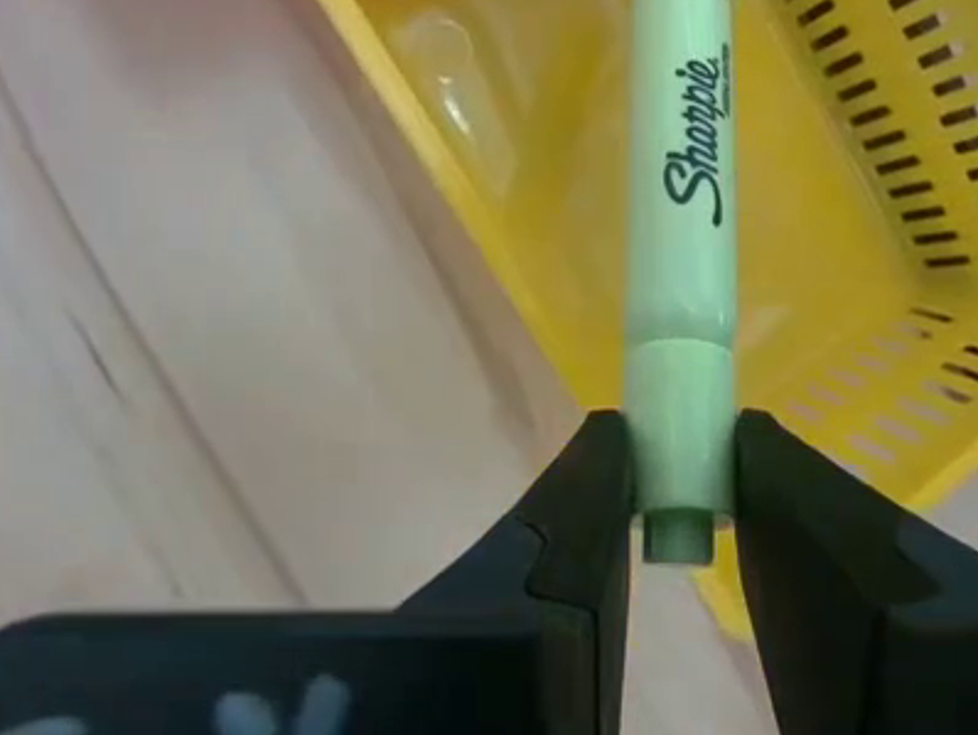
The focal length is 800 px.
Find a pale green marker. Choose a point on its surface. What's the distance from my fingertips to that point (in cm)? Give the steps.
Where the fingertips would meet: pixel (679, 438), depth ≈ 10.9 cm
Pale green marker: pixel (679, 372), depth ≈ 10.7 cm
Ahead = object depth - fingertip depth = 10.7 - 10.9 = -0.2 cm
Right of the fingertips ≈ 0.0 cm
Down from the fingertips ≈ -0.9 cm
Straight-line distance = sqrt(ahead^2 + right^2 + down^2) = sqrt((-0.2)^2 + 0.0^2 + (-0.9)^2) = 0.9 cm
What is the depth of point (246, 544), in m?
0.173
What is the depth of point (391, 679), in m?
0.036
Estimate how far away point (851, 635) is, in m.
0.064
